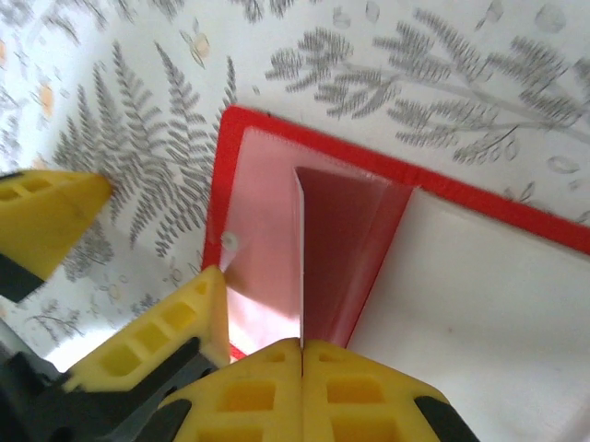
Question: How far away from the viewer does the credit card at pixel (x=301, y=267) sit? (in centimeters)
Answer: 12.6cm

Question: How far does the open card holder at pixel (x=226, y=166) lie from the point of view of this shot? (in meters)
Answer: 0.142m

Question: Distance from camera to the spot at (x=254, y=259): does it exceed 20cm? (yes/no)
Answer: no

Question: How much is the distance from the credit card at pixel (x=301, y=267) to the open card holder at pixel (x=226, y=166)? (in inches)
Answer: 2.0in

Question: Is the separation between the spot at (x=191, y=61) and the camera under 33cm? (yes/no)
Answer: yes

